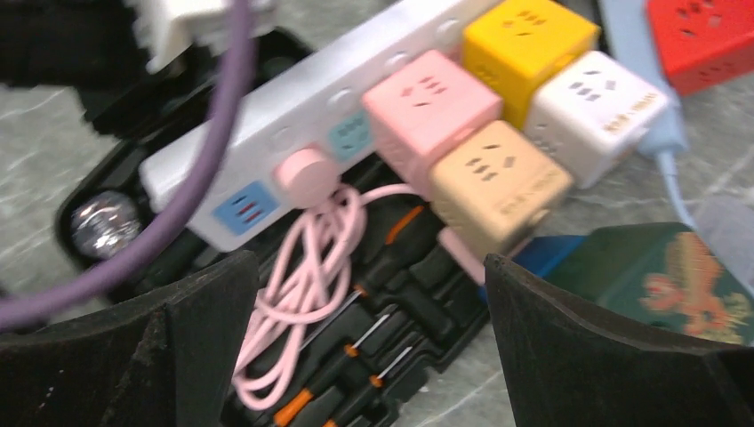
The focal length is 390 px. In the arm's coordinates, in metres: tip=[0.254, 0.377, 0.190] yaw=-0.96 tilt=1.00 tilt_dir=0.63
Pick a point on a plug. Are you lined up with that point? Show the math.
Plug: at (595, 110)
Where the gripper would land, going straight down: (383, 261)
Gap right in the picture ≈ 0.129 m
Gap up in the picture ≈ 0.089 m
Picture right, in the arm's axes = (cos(yaw), sin(yaw)) = (cos(-0.96), sin(-0.96)) = (0.574, -0.819)
Picture up, in the arm's axes = (-sin(yaw), cos(yaw)) = (0.819, 0.574)
Move = gap right · picture right + gap up · picture up = 0.129 · (0.574, -0.819) + 0.089 · (0.819, 0.574) = (0.147, -0.055) m
New position = tip + move = (0.254, 0.377) + (0.147, -0.055) = (0.401, 0.322) m
Distance to move = √(0.147² + (-0.055)²) = 0.157 m
Lined up (within 0.02 m)? 0.157 ≥ 0.02, so no
